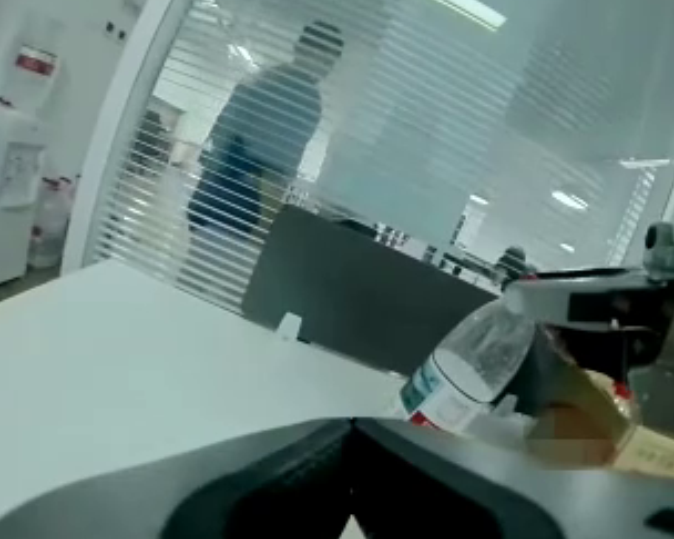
**Question:** which of the spot at 94,78 and the spot at 284,36 does the camera see from farther away
**Answer:** spot at 94,78

**Question:** which of the spot at 362,38 and the spot at 74,382 does the camera see from farther away
**Answer:** spot at 362,38

**Question:** Say the depth of the spot at 125,163. I need it in metres. Just the number.
**Answer:** 0.620

**Question:** How far from the camera would you say the spot at 386,116 is? I need it in metres. Just the number.
**Answer:** 0.634

**Question:** How far away from the viewer does the spot at 575,38 sit? I need it in metres. Just the number.
**Answer:** 0.567

